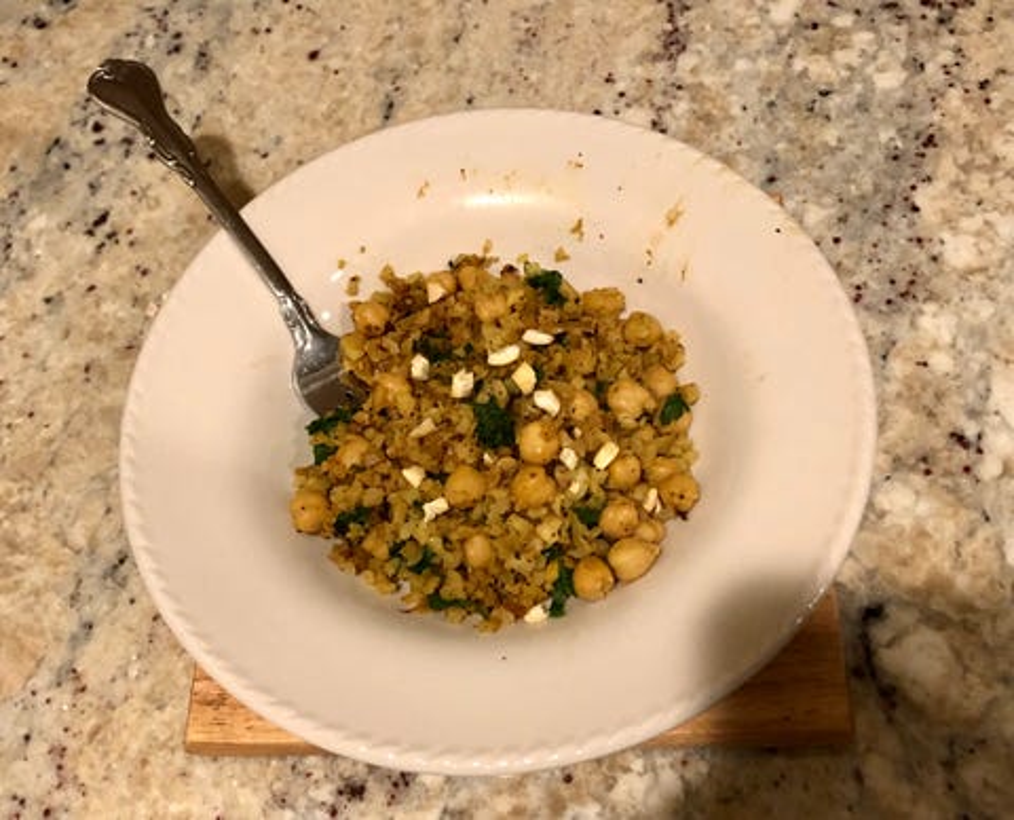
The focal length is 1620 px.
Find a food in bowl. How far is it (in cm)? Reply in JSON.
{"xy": [501, 442], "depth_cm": 57.5}
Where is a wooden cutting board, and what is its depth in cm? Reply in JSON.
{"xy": [736, 719], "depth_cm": 53.3}
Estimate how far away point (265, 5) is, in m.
0.778
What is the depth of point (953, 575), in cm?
57.1
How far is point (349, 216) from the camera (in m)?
0.622
